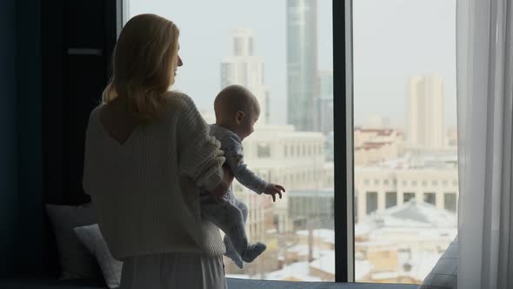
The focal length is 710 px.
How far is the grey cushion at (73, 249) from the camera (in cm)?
369.7
